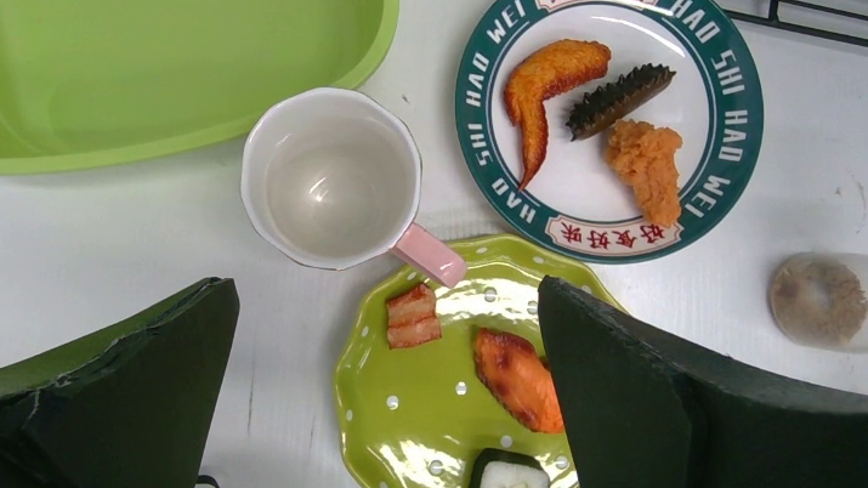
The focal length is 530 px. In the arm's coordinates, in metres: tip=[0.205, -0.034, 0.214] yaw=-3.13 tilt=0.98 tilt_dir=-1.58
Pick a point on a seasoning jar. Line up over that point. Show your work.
Seasoning jar: at (832, 289)
Spot straight below the gripper: (381, 285)
Error right in the picture ≈ 0.270 m
Error up in the picture ≈ -0.002 m
Picture right, in the arm's axes = (cos(yaw), sin(yaw)) = (cos(-3.13), sin(-3.13)) = (-1.000, -0.012)
Picture up, in the arm's axes = (-sin(yaw), cos(yaw)) = (0.012, -1.000)
Move = error right × picture right + error up × picture up = 0.270 × (-1.000, -0.012) + (-0.002) × (0.012, -1.000) = (-0.270, -0.001) m
Goal = tip + move = (0.205, -0.034) + (-0.270, -0.001) = (-0.065, -0.035) m
Length of the move = √((-0.270)² + (-0.001)²) = 0.270 m
Lined up before moving (within 0.02 m)? 0.270 ≥ 0.02, so no
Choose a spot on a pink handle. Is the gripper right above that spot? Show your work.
Pink handle: at (420, 249)
Spot straight below the gripper: (381, 285)
Error right in the picture ≈ 0.018 m
Error up in the picture ≈ 0.018 m
Picture right, in the arm's axes = (cos(yaw), sin(yaw)) = (cos(-3.13), sin(-3.13)) = (-1.000, -0.012)
Picture up, in the arm's axes = (-sin(yaw), cos(yaw)) = (0.012, -1.000)
Move = error right × picture right + error up × picture up = 0.018 × (-1.000, -0.012) + 0.018 × (0.012, -1.000) = (-0.018, -0.018) m
Goal = tip + move = (0.205, -0.034) + (-0.018, -0.018) = (0.187, -0.052) m
Length of the move = √((-0.018)² + (-0.018)²) = 0.025 m
Lined up (within 0.02 m)? 0.025 ≥ 0.02, so no
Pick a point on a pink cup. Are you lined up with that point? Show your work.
Pink cup: at (332, 168)
Spot straight below the gripper: (381, 285)
Error right in the picture ≈ -0.030 m
Error up in the picture ≈ 0.073 m
Picture right, in the arm's axes = (cos(yaw), sin(yaw)) = (cos(-3.13), sin(-3.13)) = (-1.000, -0.012)
Picture up, in the arm's axes = (-sin(yaw), cos(yaw)) = (0.012, -1.000)
Move = error right × picture right + error up × picture up = -0.030 × (-1.000, -0.012) + 0.073 × (0.012, -1.000) = (0.031, -0.073) m
Goal = tip + move = (0.205, -0.034) + (0.031, -0.073) = (0.236, -0.107) m
Length of the move = √(0.031² + (-0.073)²) = 0.079 m
Lined up (within 0.02 m)? 0.079 ≥ 0.02, so no
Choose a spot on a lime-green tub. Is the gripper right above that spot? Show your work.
Lime-green tub: at (85, 46)
Spot straight below the gripper: (381, 285)
Error right in the picture ≈ -0.204 m
Error up in the picture ≈ 0.163 m
Picture right, in the arm's axes = (cos(yaw), sin(yaw)) = (cos(-3.13), sin(-3.13)) = (-1.000, -0.012)
Picture up, in the arm's axes = (-sin(yaw), cos(yaw)) = (0.012, -1.000)
Move = error right × picture right + error up × picture up = -0.204 × (-1.000, -0.012) + 0.163 × (0.012, -1.000) = (0.206, -0.161) m
Goal = tip + move = (0.205, -0.034) + (0.206, -0.161) = (0.411, -0.195) m
Length of the move = √(0.206² + (-0.161)²) = 0.261 m
Lined up (within 0.02 m)? 0.261 ≥ 0.02, so no
